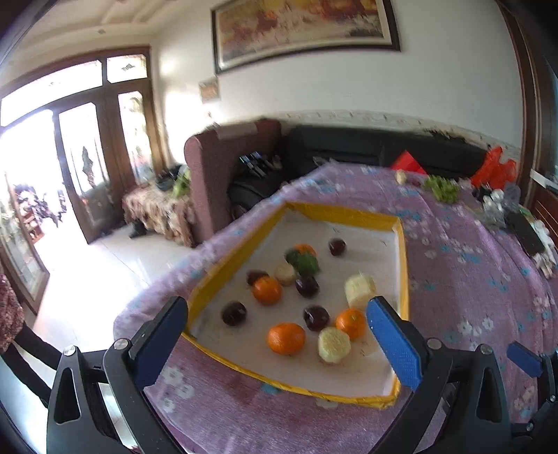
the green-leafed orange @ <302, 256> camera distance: 0.29 metres
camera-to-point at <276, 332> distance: 0.19 metres
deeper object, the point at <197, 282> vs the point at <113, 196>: the point at <113, 196>
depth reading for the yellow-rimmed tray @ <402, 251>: 0.27 metres
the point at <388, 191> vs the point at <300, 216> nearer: the point at <300, 216>
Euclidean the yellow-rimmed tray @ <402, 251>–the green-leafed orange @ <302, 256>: 0.15 metres
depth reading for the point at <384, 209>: 0.45 metres
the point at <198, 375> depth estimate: 0.17 metres
